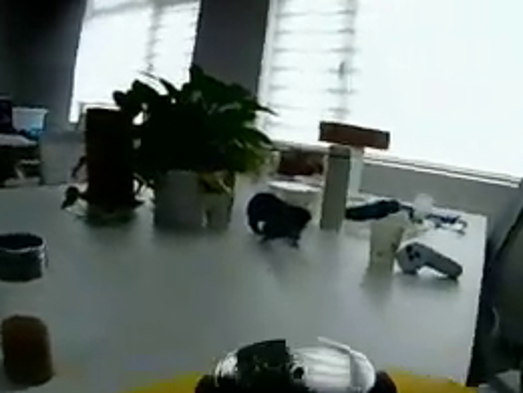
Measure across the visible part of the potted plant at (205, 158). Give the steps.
Real size ≈ 33.8 cm
Opposite edges: (185, 84), (224, 226)
Size in pixels = √((224 - 185)² + (226 - 84)²) = 147 px
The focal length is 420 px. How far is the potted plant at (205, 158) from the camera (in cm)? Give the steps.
Depth = focal length × real size / size in pixels = 420 × 33.8 / 147 = 96.6 cm
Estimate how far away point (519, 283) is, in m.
1.925
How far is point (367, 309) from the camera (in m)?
0.587
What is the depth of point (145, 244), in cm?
74.7
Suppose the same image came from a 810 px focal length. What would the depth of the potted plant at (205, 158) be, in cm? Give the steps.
Depth = focal length × real size / size in pixels = 810 × 33.8 / 147 = 186.2 cm
